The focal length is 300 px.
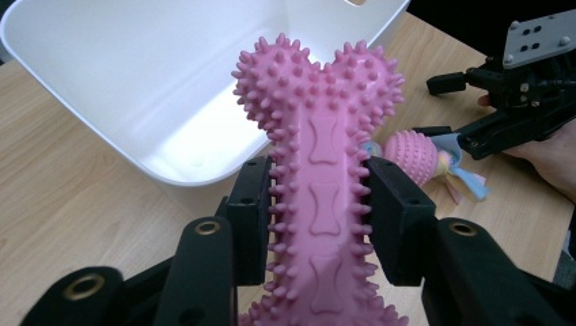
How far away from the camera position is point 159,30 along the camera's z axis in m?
0.274

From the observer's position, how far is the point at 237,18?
0.343m

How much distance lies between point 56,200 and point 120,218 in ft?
0.207

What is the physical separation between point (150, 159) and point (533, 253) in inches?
15.73

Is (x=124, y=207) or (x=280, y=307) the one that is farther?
(x=124, y=207)

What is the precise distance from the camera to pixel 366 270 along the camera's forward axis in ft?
0.255

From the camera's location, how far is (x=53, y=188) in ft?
0.915

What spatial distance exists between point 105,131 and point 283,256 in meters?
0.256

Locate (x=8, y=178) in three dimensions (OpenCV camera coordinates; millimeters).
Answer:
(-266, 15, 279)

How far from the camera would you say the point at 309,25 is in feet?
1.138

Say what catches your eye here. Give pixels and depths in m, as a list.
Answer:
- pink spiked bone toy [319,184]: 0.084 m
- white bin [136,82]: 0.285 m

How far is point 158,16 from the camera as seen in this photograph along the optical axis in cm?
26.5

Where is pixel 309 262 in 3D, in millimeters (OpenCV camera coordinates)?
(5, 26, 76)

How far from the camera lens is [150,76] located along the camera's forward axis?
11.60 inches

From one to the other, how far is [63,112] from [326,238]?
13.86 inches

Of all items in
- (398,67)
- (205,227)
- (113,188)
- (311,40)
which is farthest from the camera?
(398,67)

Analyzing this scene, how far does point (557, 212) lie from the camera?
319mm
